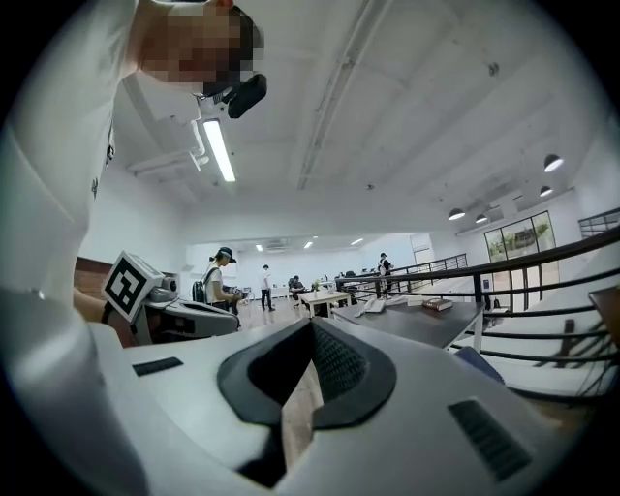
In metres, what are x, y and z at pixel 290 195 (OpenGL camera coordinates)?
(-0.538, 1.281, -3.493)

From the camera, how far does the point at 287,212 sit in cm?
339.0

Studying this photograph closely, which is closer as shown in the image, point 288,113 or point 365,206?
point 288,113

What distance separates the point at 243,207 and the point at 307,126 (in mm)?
2235

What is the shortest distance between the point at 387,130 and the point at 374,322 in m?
3.17

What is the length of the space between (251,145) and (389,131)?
8.567 feet

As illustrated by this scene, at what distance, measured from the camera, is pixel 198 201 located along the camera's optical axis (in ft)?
9.88

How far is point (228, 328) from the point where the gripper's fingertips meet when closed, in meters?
0.14

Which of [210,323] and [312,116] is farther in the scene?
[312,116]

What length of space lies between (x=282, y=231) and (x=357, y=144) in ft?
8.03

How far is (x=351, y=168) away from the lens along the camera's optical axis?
3145mm

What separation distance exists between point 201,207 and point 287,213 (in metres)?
2.12

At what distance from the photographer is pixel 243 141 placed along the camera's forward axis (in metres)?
2.08

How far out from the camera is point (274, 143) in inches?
89.38

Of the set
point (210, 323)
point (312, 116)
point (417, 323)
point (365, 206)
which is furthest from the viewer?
point (365, 206)

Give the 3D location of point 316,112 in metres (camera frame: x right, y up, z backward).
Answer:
(0.065, 1.955, -1.690)

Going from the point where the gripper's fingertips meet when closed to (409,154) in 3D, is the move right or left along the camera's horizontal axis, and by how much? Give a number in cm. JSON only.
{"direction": "right", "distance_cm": 228.3}

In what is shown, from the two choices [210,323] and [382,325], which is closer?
[210,323]

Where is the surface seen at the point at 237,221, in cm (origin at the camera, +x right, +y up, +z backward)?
(-170.1, 58.4, -312.7)

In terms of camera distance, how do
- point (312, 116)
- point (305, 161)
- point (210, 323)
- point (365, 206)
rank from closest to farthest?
point (210, 323)
point (312, 116)
point (305, 161)
point (365, 206)

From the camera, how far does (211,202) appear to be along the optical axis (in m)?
3.06

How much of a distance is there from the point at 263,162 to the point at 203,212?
1864mm

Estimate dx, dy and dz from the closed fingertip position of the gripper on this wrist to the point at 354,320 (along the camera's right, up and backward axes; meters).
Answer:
(0.364, -0.569, -1.028)

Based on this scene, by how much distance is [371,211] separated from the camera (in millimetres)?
3849

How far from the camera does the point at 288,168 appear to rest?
9.541ft

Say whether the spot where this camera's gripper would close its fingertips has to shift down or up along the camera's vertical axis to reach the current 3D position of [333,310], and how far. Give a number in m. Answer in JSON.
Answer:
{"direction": "down", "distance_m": 0.650}

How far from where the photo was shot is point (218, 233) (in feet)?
9.80
